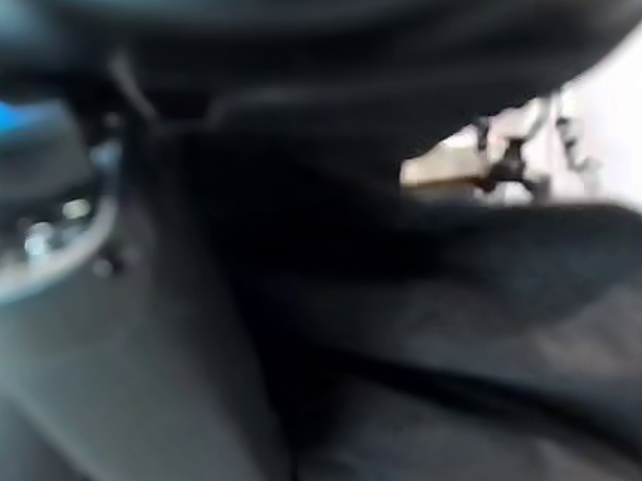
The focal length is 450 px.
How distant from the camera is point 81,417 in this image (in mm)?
59

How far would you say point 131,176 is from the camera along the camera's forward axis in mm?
52

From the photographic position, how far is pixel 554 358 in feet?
0.26

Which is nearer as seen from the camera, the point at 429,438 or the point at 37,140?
the point at 37,140

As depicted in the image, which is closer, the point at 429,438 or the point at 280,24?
the point at 280,24

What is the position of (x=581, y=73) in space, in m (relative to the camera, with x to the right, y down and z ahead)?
(0.037, -0.024, 0.068)

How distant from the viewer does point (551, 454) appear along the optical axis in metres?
0.08

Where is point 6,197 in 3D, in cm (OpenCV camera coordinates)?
(-3.6, -0.5, 5.0)

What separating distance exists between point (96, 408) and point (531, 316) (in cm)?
7.1

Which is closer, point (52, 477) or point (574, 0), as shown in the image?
point (574, 0)

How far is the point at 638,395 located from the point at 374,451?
0.04 m

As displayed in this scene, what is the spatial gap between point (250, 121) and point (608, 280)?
2.59 inches

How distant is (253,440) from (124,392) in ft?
0.08

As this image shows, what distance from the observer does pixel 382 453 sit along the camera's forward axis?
8.1cm

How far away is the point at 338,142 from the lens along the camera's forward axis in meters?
0.08

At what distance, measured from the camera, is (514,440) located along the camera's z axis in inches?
3.16

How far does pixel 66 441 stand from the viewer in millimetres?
61

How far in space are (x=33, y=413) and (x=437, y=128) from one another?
0.237ft

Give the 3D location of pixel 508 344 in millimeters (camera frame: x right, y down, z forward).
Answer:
(33, 18, 80)

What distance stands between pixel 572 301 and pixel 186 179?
0.222 feet

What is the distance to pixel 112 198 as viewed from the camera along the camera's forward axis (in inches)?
2.00
